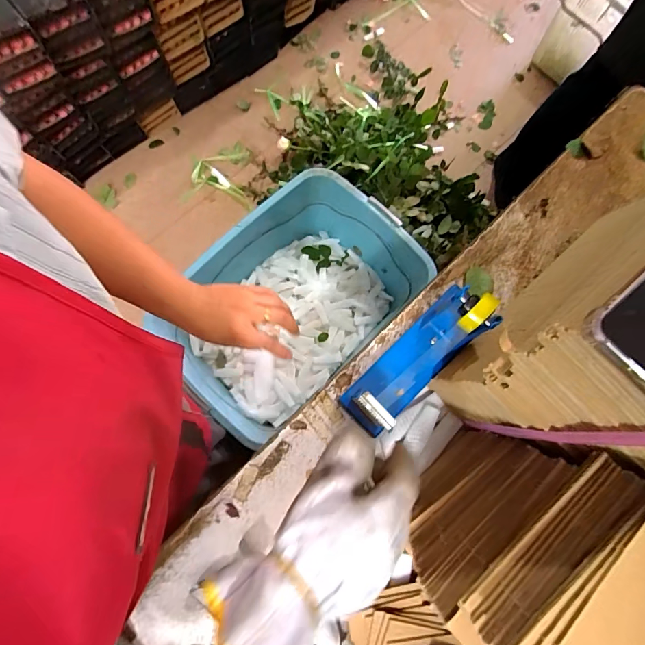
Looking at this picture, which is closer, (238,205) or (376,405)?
(376,405)

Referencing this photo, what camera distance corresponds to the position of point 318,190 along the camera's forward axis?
111.0 centimetres

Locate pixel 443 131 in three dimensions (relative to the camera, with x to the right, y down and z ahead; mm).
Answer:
(498, -786, 1593)

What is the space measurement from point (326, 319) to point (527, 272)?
0.702m

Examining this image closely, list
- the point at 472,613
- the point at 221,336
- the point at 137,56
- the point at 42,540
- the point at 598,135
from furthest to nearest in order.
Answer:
the point at 137,56 > the point at 598,135 > the point at 221,336 > the point at 472,613 > the point at 42,540

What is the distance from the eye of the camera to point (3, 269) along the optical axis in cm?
16.0

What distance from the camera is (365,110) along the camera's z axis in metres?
1.547

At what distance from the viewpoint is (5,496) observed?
140 mm

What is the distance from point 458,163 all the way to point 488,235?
1200 mm

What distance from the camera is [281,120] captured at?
5.206 feet

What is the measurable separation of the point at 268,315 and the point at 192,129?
1422 millimetres

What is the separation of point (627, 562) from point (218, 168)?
1.588m

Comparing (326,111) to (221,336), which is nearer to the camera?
(221,336)

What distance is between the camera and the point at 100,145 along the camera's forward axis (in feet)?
4.477

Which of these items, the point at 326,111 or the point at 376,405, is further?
the point at 326,111

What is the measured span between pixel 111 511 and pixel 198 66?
5.432ft

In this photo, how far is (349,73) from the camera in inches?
67.25

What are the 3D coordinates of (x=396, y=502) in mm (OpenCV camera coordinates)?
(55, 132, 284)

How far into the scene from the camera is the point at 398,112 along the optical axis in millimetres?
1519

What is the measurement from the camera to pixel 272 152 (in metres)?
1.516

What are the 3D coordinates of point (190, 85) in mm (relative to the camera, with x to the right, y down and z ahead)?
(-508, -906, 1480)

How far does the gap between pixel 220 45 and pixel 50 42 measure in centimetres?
59.8

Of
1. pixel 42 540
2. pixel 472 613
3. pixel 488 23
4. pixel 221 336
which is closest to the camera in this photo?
pixel 42 540
